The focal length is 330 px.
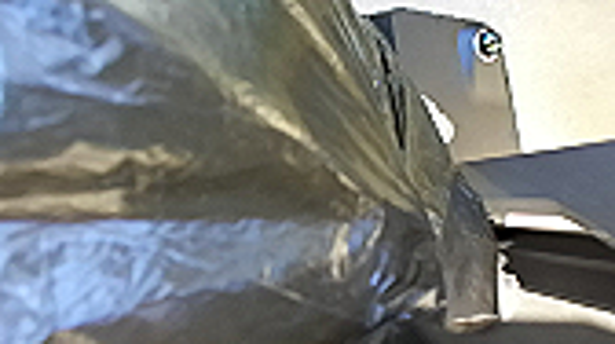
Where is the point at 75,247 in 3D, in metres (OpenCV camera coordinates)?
(-0.065, 0.021, 0.093)

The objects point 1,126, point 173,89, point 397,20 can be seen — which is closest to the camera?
point 1,126

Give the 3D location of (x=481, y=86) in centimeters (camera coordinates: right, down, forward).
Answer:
(29.5, -14.6, 56.2)

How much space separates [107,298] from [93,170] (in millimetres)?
38

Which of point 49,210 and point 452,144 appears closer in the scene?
point 49,210

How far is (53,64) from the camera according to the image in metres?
0.095

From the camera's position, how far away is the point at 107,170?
3.98 inches

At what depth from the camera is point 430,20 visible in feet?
1.762

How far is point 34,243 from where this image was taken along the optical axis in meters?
0.089

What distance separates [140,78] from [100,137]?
0.071 feet

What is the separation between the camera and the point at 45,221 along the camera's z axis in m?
0.092

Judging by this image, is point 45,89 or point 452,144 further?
point 452,144

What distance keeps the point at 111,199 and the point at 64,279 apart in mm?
24

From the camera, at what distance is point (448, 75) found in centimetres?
53.6

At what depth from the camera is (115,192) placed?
10.1 centimetres

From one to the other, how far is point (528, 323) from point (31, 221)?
0.129 meters

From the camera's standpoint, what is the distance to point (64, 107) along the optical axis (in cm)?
9.7

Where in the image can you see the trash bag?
(206,166)
